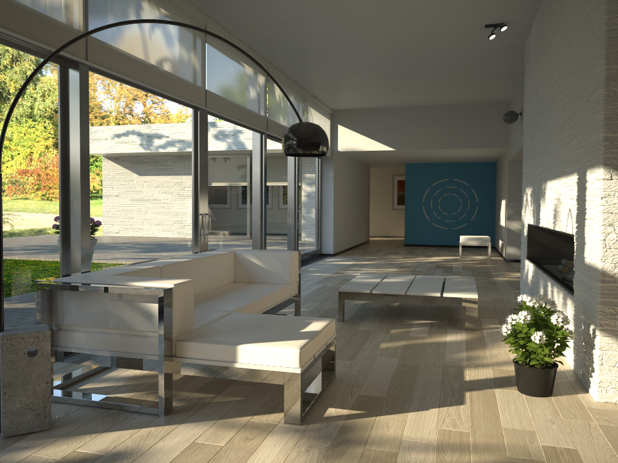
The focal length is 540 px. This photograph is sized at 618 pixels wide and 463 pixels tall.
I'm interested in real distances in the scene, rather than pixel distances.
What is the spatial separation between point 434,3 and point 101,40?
3148 mm

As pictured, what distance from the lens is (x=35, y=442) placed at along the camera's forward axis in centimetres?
239

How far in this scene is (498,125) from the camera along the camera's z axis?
10269mm

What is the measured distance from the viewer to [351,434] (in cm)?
249

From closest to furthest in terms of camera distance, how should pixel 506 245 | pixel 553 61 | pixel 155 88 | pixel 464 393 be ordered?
pixel 464 393 → pixel 553 61 → pixel 155 88 → pixel 506 245

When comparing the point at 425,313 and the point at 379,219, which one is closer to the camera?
the point at 425,313

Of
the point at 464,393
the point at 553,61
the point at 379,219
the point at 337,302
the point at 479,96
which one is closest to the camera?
the point at 464,393

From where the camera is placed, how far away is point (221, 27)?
19.4 feet

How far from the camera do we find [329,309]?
18.0 ft

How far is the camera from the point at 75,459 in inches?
88.1

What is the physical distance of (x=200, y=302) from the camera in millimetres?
3795

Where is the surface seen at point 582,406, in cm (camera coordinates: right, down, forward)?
(146, 97, 286)

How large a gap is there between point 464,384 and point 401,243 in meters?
12.3

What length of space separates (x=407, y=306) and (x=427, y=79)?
4.20 meters

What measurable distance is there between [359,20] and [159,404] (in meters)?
4.52

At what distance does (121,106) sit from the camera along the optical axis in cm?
435

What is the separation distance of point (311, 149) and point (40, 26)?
1.94m

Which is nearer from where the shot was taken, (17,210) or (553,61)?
(17,210)

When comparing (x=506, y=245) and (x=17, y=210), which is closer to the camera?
(x=17, y=210)

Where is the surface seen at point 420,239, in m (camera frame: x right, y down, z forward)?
(2.95, 0.40, 14.11)

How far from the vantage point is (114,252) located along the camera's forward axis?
4293 millimetres

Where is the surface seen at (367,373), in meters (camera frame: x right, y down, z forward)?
(0.37, 0.95, 3.40)

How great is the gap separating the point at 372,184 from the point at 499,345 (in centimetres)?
1436
